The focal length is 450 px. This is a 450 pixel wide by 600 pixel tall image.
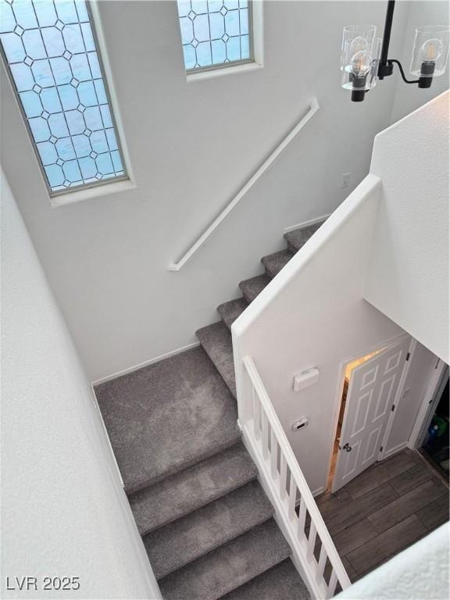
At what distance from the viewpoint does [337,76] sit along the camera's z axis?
4.14 metres

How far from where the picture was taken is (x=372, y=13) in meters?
4.01

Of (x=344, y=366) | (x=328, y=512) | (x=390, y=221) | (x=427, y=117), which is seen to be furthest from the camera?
(x=328, y=512)

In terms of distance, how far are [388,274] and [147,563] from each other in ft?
8.62

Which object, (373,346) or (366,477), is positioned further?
(366,477)

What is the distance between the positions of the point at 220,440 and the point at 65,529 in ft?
11.1

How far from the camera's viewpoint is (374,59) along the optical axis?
2.57 meters

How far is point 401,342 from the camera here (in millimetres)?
4617

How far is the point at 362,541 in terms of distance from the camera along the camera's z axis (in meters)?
4.92

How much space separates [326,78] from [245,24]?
2.89 ft

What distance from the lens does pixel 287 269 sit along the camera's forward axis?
3291 mm

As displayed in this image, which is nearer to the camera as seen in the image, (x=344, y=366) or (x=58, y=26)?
(x=58, y=26)

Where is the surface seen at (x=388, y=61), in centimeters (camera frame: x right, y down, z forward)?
(99, -145, 275)

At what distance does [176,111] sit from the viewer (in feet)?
11.9

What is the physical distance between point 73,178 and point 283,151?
189 cm

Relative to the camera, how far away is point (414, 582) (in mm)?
541

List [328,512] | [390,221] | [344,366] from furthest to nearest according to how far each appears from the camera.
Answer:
[328,512] > [344,366] > [390,221]

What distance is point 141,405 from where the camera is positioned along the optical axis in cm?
439

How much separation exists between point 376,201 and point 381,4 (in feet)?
6.74

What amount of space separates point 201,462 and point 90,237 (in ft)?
7.24

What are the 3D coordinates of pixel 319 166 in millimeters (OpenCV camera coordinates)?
(948, -1341, 4559)

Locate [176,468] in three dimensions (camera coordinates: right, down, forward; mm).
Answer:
(-423, 1457, 3918)

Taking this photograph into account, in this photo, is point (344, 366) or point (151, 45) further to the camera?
point (344, 366)
